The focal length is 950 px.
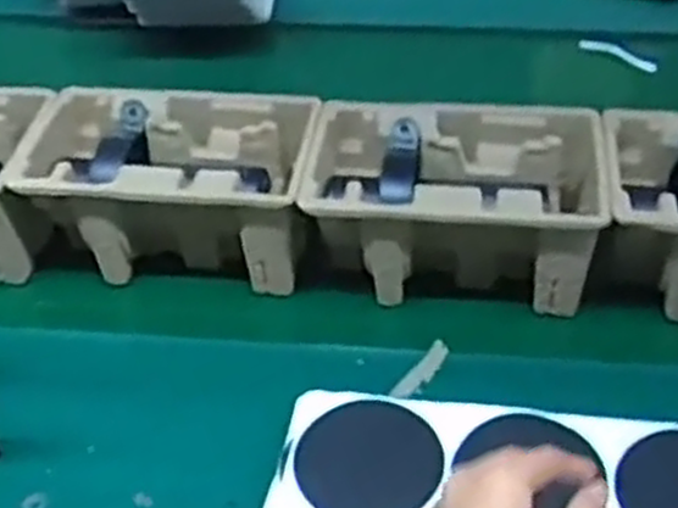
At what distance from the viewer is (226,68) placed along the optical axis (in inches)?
50.17

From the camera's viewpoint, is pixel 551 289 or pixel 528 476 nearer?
pixel 528 476

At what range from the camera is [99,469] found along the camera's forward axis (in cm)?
64.7

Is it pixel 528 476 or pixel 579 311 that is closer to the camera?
pixel 528 476

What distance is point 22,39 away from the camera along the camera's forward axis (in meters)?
1.323

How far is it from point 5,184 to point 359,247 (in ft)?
0.884

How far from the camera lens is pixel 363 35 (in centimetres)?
126.2

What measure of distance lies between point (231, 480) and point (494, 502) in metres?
0.251

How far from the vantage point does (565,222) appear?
0.673 m

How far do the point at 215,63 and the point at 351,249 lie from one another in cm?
60.8

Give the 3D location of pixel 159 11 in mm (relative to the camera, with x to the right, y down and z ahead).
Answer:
(-198, -267, 1070)

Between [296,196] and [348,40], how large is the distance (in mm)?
614

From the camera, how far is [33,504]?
0.628 m

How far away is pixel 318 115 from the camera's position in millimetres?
788

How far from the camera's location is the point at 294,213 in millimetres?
717

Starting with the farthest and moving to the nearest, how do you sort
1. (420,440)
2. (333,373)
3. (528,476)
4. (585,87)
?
1. (585,87)
2. (333,373)
3. (420,440)
4. (528,476)

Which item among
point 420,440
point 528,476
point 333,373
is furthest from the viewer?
point 333,373

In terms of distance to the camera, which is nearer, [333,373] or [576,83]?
[333,373]

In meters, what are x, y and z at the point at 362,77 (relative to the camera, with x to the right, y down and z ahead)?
(0.032, -0.234, 1.272)

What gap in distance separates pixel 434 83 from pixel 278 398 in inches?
26.45

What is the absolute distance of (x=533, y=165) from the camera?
765 mm

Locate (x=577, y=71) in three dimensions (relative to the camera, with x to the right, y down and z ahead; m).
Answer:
(0.287, -0.220, 1.150)

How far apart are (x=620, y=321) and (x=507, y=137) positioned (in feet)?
0.564
